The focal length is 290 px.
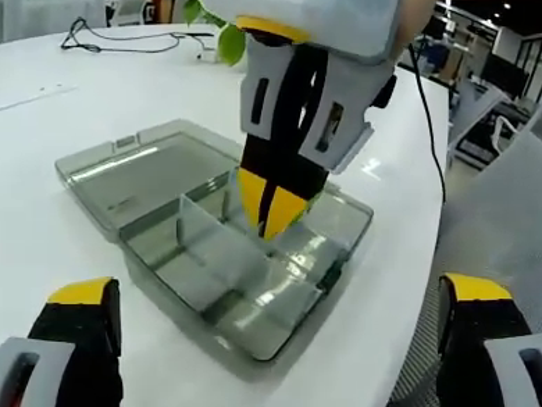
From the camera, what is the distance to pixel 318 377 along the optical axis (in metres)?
0.164

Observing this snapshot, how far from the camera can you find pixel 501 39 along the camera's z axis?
3.586 meters

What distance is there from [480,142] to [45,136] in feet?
10.603

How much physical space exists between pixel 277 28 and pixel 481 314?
11.4 cm

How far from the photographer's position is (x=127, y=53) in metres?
0.593

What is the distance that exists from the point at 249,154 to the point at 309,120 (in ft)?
0.138

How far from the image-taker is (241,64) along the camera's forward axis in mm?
638

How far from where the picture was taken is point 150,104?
15.82 inches

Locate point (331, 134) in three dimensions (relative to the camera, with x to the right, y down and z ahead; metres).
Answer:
(0.030, -0.034, 0.142)

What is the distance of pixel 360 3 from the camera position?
74 millimetres

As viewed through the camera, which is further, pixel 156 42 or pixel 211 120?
pixel 156 42

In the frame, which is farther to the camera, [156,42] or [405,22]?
[156,42]

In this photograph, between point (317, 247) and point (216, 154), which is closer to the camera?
point (317, 247)

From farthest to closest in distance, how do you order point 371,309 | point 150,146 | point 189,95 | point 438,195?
point 189,95, point 438,195, point 150,146, point 371,309

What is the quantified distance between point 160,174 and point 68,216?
3.67 inches

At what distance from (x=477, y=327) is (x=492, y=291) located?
26 mm

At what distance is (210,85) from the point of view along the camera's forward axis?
1.711 feet

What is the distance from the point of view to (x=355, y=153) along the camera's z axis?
145 millimetres

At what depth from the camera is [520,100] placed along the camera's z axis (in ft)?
7.154

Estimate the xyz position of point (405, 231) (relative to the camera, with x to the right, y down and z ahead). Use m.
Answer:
(0.146, 0.035, 0.299)

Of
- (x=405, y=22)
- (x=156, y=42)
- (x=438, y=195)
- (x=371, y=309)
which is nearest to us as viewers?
(x=405, y=22)

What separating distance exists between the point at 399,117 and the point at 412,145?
16.7 centimetres

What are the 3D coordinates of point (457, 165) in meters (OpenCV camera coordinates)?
(1.790, -0.291, 2.392)
